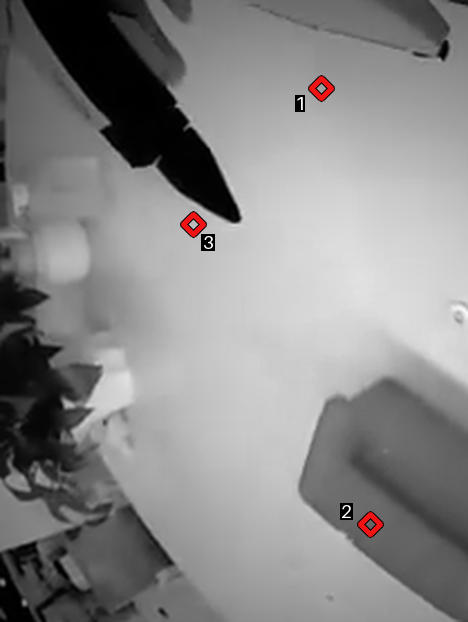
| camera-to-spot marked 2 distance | 33.1 cm |
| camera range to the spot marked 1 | 28.6 cm |
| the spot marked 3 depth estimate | 46.7 cm |
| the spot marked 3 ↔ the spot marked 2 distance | 31.7 cm |
